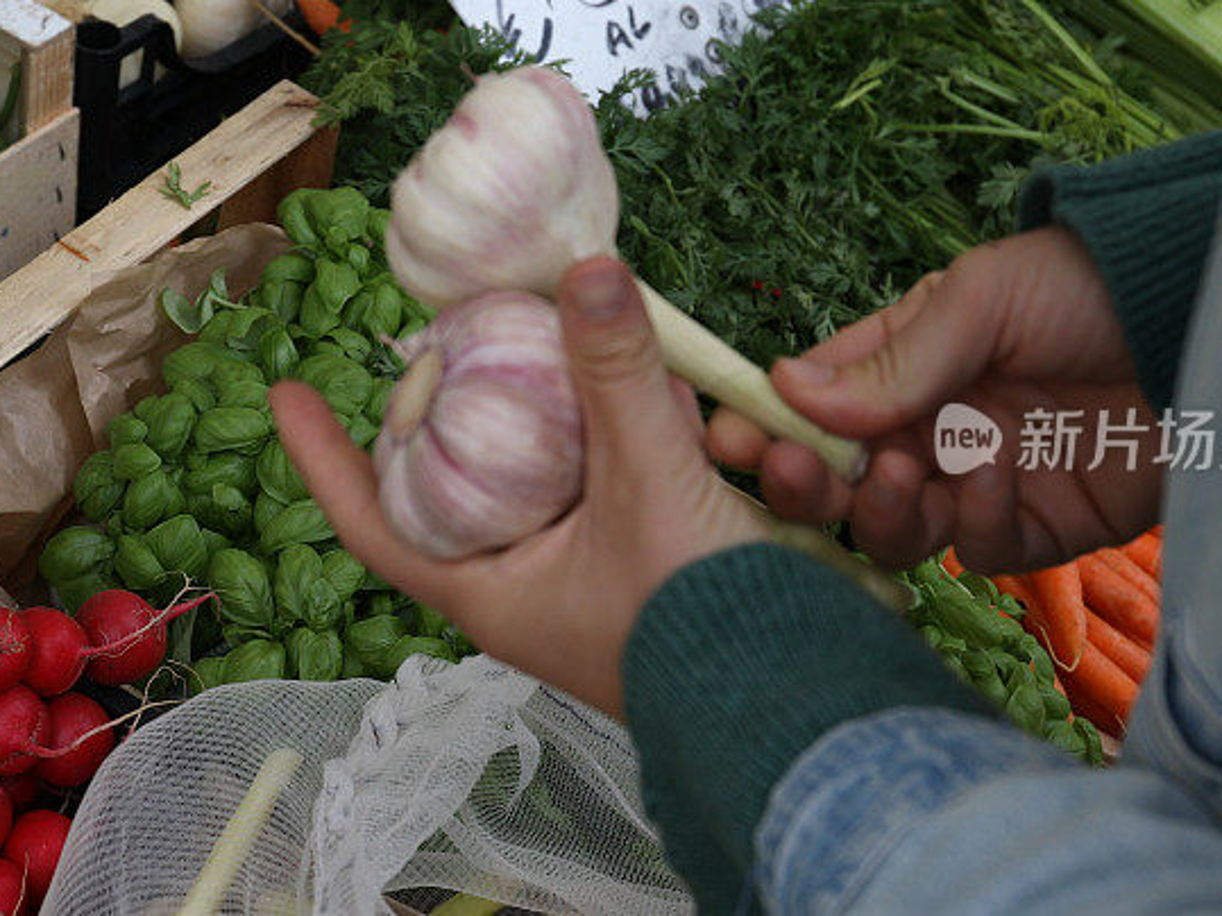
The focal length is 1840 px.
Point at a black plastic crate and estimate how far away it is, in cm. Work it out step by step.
Position in the image: (162, 98)
Edge pixels: (78, 141), (302, 23)
Size in the image = √((302 - 78)² + (141 - 23)²) = 253 px
Real size ≈ 14.8 cm
Depth = focal length · real size / size in the image = 1840 · 14.8 / 253 = 107.6 cm
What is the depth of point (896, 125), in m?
1.091
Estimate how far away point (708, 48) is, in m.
1.052
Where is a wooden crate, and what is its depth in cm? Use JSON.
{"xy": [103, 250], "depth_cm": 94.1}
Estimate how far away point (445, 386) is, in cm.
61.5
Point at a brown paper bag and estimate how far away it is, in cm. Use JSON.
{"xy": [60, 416], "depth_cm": 92.4}
